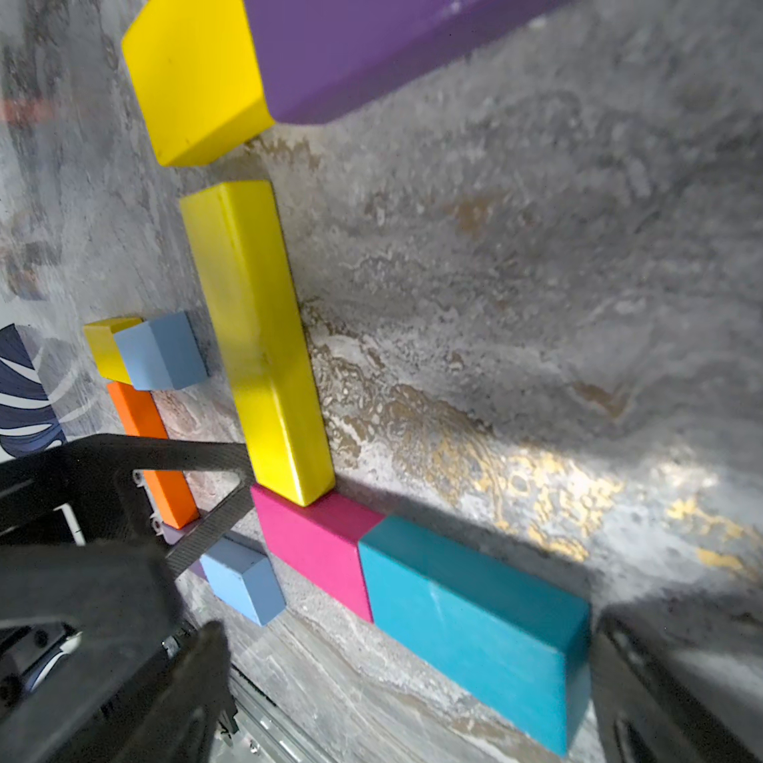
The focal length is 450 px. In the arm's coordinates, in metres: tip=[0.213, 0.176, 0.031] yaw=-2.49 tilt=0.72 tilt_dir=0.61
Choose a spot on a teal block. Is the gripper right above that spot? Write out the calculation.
Teal block: at (480, 618)
Where the gripper would land: (455, 604)
Offset right in the picture: about 0.006 m
Offset up in the picture: about 0.002 m
Picture right, in the arm's axes = (cos(yaw), sin(yaw)) = (cos(-2.49), sin(-2.49)) = (-0.795, -0.606)
Picture up, in the arm's axes = (-sin(yaw), cos(yaw)) = (0.606, -0.795)
Move = offset right * picture right + offset up * picture up = 0.006 * (-0.795, -0.606) + 0.002 * (0.606, -0.795) = (-0.004, -0.005) m
Target = tip + move = (0.213, 0.176) + (-0.004, -0.005) = (0.209, 0.171) m
Distance to move = sqrt((-0.004)^2 + (-0.005)^2) = 0.006 m
Lined up (within 0.02 m)? 0.006 < 0.02, so yes
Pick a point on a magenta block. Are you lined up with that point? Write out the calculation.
Magenta block: at (311, 537)
Where the gripper would land: (455, 604)
Offset right in the picture: about -0.056 m
Offset up in the picture: about -0.014 m (as if seen from straight overhead; perspective puts the point's pixel above the landing spot)
Picture right, in the arm's axes = (cos(yaw), sin(yaw)) = (cos(-2.49), sin(-2.49)) = (-0.795, -0.606)
Picture up, in the arm's axes = (-sin(yaw), cos(yaw)) = (0.606, -0.795)
Move = offset right * picture right + offset up * picture up = -0.056 * (-0.795, -0.606) + (-0.014) * (0.606, -0.795) = (0.036, 0.045) m
Target = tip + move = (0.213, 0.176) + (0.036, 0.045) = (0.249, 0.221) m
Distance to move = sqrt(0.036^2 + 0.045^2) = 0.058 m
Lined up (within 0.02 m)? 0.058 >= 0.02, so no
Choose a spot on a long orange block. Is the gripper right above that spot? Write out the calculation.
Long orange block: at (142, 421)
Where the gripper would land: (455, 604)
Offset right in the picture: about -0.227 m
Offset up in the picture: about -0.039 m (as if seen from straight overhead; perspective puts the point's pixel above the landing spot)
Picture right, in the arm's axes = (cos(yaw), sin(yaw)) = (cos(-2.49), sin(-2.49)) = (-0.795, -0.606)
Picture up, in the arm's axes = (-sin(yaw), cos(yaw)) = (0.606, -0.795)
Move = offset right * picture right + offset up * picture up = -0.227 * (-0.795, -0.606) + (-0.039) * (0.606, -0.795) = (0.157, 0.169) m
Target = tip + move = (0.213, 0.176) + (0.157, 0.169) = (0.370, 0.345) m
Distance to move = sqrt(0.157^2 + 0.169^2) = 0.231 m
Lined up (within 0.02 m)? 0.231 >= 0.02, so no
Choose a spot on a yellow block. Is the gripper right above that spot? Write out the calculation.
Yellow block: at (231, 212)
Where the gripper would land: (455, 604)
Offset right in the picture: about -0.075 m
Offset up in the picture: about 0.076 m
Picture right, in the arm's axes = (cos(yaw), sin(yaw)) = (cos(-2.49), sin(-2.49)) = (-0.795, -0.606)
Picture up, in the arm's axes = (-sin(yaw), cos(yaw)) = (0.606, -0.795)
Move = offset right * picture right + offset up * picture up = -0.075 * (-0.795, -0.606) + 0.076 * (0.606, -0.795) = (0.106, -0.015) m
Target = tip + move = (0.213, 0.176) + (0.106, -0.015) = (0.319, 0.161) m
Distance to move = sqrt(0.106^2 + (-0.015)^2) = 0.107 m
Lined up (within 0.02 m)? 0.107 >= 0.02, so no
